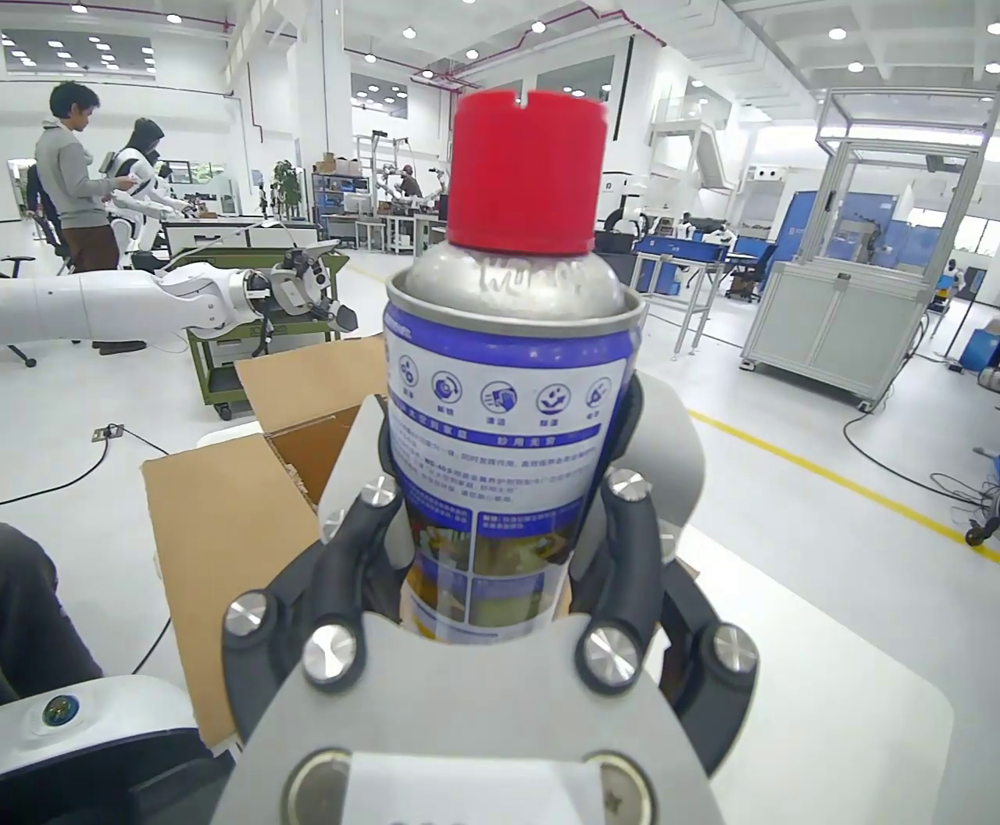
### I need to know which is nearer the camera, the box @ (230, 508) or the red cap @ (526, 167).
the red cap

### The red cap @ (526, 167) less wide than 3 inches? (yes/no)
yes

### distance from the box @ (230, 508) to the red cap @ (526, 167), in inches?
15.0 inches

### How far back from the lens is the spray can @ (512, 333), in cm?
7.0 centimetres

